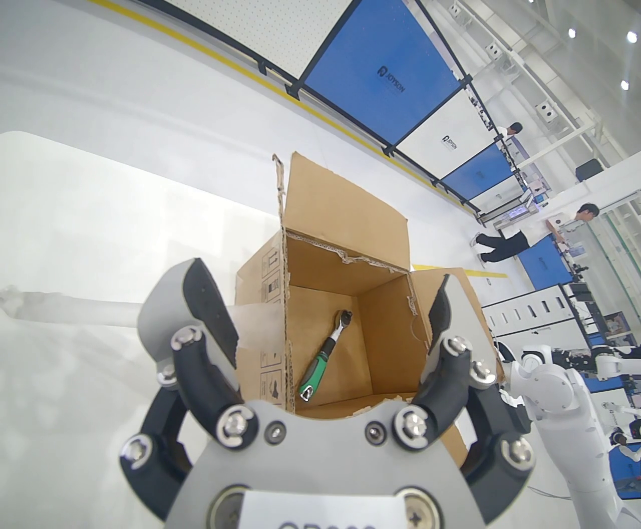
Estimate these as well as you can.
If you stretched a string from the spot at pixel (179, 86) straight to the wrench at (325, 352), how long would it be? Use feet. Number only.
5.7
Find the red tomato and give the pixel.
Not visible.
